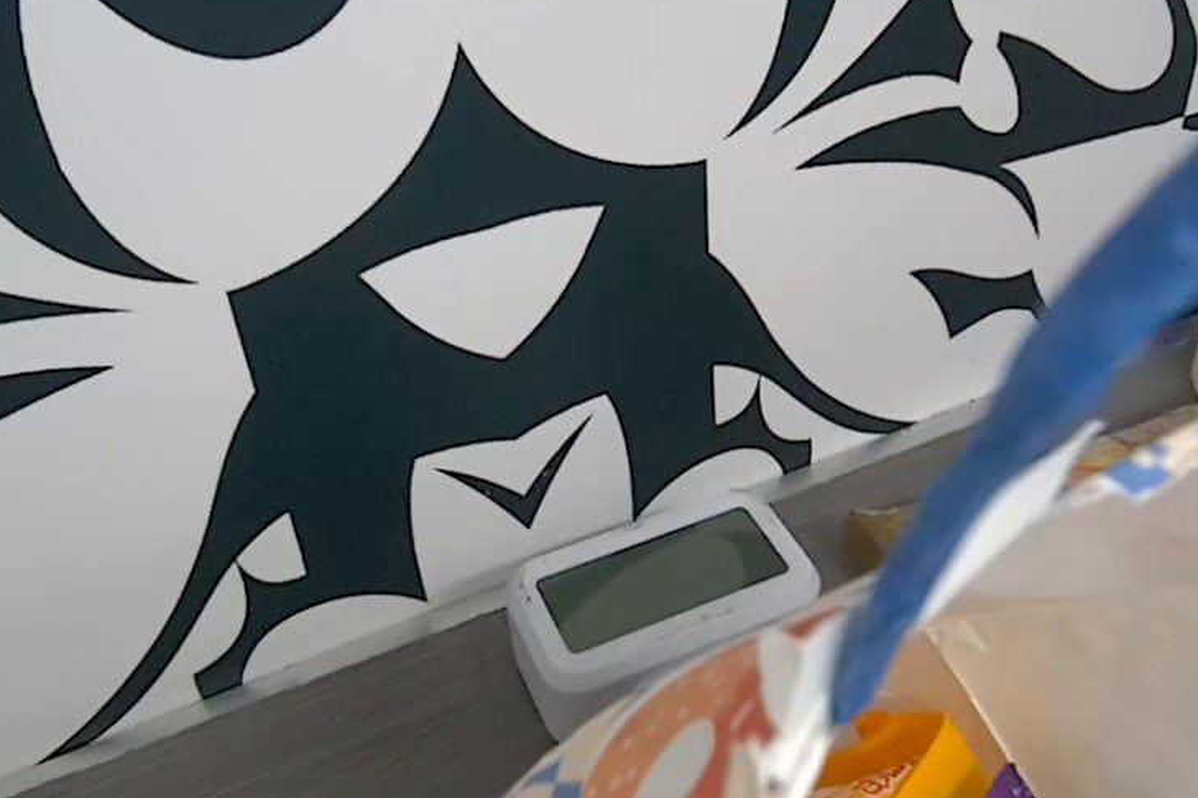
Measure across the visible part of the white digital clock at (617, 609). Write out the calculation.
Real span: about 14.0 cm
Opposite edges: (520, 662), (779, 523)
Apparent span = sqrt((779 - 520)^2 + (662 - 523)^2) = 294 px
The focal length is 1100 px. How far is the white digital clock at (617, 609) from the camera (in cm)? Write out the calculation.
Distance = focal length * real span / apparent span = 1100 * 14.0 / 294 = 52.4 cm
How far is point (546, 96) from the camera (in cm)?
49.3
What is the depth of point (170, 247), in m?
0.450
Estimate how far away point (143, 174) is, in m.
0.432
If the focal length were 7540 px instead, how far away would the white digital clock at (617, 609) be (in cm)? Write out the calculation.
Distance = focal length * real span / apparent span = 7540 * 14.0 / 294 = 359.0 cm
